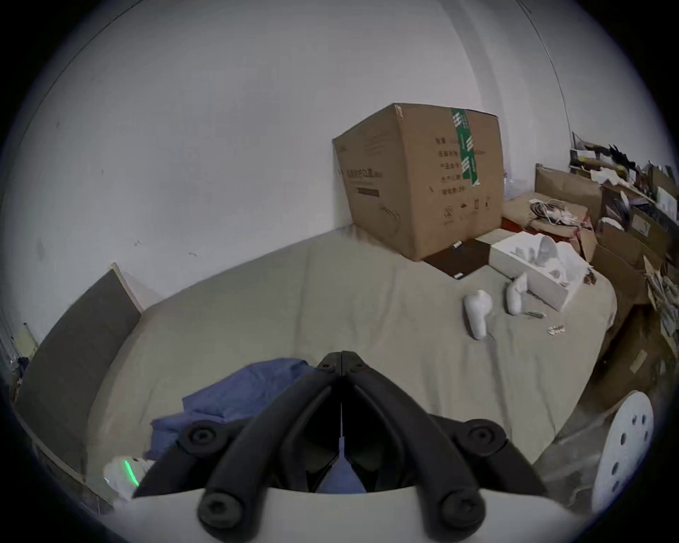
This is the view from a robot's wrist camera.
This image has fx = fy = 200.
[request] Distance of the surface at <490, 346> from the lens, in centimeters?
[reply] 30.1
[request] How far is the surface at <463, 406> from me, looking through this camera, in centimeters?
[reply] 23.0
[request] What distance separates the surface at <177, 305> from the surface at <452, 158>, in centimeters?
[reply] 131.5
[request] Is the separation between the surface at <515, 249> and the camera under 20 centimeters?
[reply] no
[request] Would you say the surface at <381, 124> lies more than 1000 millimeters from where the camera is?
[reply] no
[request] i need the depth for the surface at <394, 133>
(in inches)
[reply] 18.2
